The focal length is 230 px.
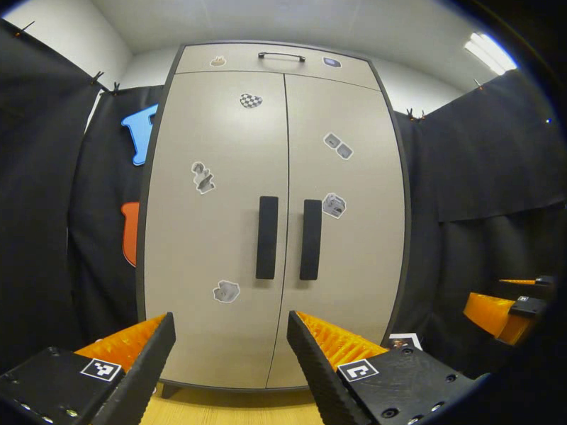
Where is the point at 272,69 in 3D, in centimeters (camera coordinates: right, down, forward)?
(-0.5, -36.0, 40.9)

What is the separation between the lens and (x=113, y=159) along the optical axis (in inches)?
28.39

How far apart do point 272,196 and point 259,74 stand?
12.44 inches

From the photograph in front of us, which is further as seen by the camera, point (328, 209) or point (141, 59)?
point (141, 59)

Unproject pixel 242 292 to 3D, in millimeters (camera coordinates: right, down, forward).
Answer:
(-63, 149, 344)

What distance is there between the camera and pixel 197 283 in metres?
0.331

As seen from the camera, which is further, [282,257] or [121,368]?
[282,257]

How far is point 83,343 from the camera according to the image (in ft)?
1.681

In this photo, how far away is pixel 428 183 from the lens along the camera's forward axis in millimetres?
934

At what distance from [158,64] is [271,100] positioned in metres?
1.358

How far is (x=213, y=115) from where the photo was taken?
36.8 centimetres

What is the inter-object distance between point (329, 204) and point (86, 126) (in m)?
1.086

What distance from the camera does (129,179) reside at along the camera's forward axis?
733 millimetres

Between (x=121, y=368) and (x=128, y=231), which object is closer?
(x=121, y=368)

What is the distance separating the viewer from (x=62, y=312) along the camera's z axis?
460 mm

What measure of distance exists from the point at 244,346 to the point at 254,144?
15.99 inches

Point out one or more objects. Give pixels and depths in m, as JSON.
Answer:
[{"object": "thin handle", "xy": [281, 54], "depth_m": 0.422}, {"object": "beige double-door shoe cabinet", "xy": [225, 137], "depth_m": 0.367}]

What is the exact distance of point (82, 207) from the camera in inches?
25.42
